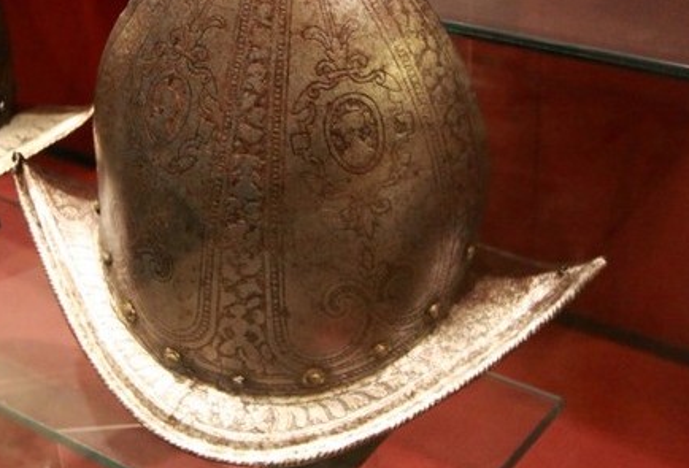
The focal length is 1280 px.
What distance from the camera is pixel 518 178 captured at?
139cm

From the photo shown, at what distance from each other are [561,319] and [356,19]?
2.35ft

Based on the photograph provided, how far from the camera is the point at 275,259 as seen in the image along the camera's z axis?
793 millimetres

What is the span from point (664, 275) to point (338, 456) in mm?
568

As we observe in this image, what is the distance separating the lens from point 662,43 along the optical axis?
0.91 m

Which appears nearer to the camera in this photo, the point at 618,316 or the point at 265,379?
the point at 265,379

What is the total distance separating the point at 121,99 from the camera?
2.71 feet

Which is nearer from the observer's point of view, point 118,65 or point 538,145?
point 118,65

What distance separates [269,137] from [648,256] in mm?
682

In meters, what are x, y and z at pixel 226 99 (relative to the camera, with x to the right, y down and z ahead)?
(-0.07, -0.08, 0.77)

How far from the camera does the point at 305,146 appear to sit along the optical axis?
30.1 inches

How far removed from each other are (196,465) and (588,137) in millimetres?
561

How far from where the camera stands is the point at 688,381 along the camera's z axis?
1.34 metres

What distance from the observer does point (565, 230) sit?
1.39m

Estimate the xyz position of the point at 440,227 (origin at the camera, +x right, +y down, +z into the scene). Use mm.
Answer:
(61, -4, 827)

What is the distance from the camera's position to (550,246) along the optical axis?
55.3 inches

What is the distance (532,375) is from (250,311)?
589 mm

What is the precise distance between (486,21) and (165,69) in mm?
283

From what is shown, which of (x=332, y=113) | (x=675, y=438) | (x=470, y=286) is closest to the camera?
(x=332, y=113)

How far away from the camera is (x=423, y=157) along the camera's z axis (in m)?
0.80

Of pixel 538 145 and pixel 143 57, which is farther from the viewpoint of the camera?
pixel 538 145

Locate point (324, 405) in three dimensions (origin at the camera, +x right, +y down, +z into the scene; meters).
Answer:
(-0.01, 0.11, 0.84)

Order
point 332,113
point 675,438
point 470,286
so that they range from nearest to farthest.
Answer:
point 332,113
point 470,286
point 675,438
